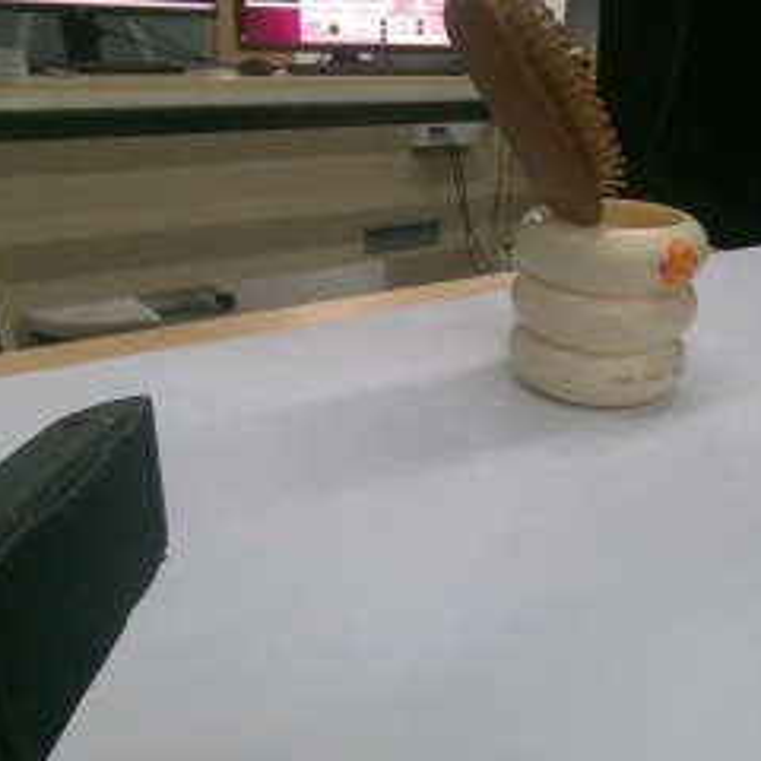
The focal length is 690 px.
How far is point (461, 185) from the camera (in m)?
1.69
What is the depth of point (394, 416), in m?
0.37
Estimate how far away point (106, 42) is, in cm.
179.2
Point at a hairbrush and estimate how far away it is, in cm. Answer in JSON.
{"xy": [524, 68], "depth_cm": 30.2}
